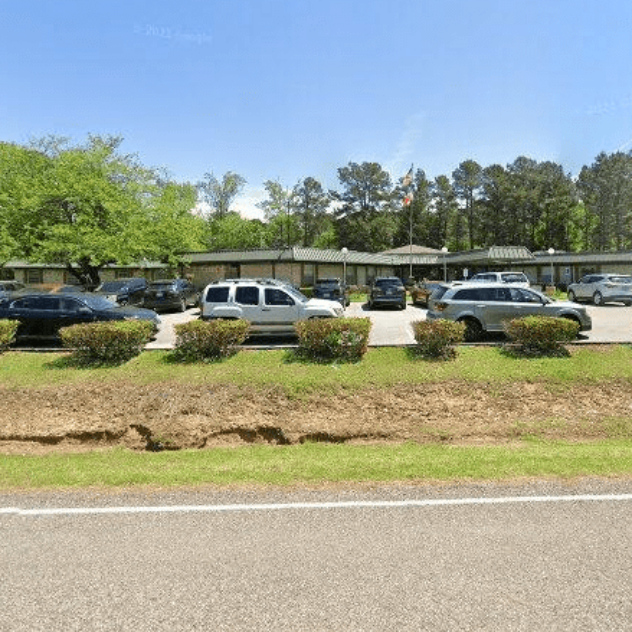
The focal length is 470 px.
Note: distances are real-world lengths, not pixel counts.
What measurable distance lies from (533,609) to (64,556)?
389 cm

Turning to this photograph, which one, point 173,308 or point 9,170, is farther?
point 9,170

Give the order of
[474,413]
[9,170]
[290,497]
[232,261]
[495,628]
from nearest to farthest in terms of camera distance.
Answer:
[495,628] → [290,497] → [474,413] → [9,170] → [232,261]

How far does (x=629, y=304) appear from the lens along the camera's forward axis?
26.9 m

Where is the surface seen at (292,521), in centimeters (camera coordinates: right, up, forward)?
(-21, -208, 499)

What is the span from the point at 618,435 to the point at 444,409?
330cm

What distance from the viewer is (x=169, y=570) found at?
418 cm

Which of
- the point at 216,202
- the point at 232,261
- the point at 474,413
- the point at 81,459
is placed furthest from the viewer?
the point at 216,202

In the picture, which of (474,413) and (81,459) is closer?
(81,459)

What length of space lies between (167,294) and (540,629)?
23.9 metres

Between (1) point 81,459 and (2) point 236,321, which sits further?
(2) point 236,321

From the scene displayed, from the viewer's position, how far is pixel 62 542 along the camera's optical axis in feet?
15.6

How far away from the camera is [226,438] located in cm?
964

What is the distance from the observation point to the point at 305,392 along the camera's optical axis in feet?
34.8

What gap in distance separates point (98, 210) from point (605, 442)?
29654 millimetres

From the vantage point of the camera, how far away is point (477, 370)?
10988 mm

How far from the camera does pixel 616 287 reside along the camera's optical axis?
2681cm

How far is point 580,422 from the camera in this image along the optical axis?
30.3ft

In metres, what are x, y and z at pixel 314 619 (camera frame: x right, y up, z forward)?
(0.01, -2.09, 3.45)

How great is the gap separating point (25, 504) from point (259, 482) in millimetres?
2586

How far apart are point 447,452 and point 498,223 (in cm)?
7273

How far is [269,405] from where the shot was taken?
34.2 feet

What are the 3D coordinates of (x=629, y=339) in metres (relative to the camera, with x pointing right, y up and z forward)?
(9.99, -0.72, 14.24)
